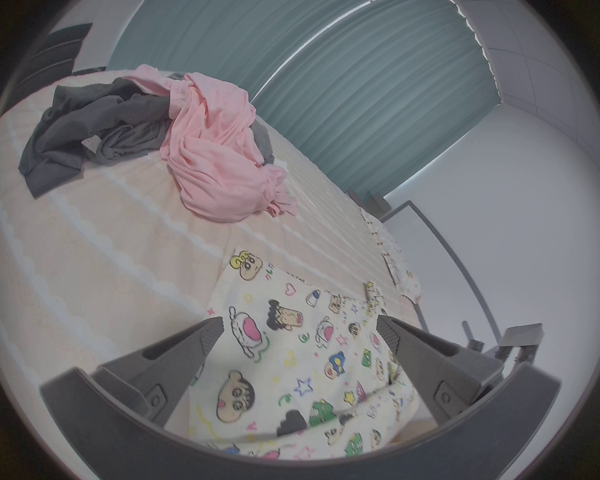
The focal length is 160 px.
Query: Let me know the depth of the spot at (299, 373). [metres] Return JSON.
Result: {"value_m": 0.170}
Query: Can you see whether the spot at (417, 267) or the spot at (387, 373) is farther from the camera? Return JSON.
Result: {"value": "spot at (417, 267)"}
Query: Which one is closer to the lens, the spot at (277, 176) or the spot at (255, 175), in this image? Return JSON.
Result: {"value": "spot at (255, 175)"}
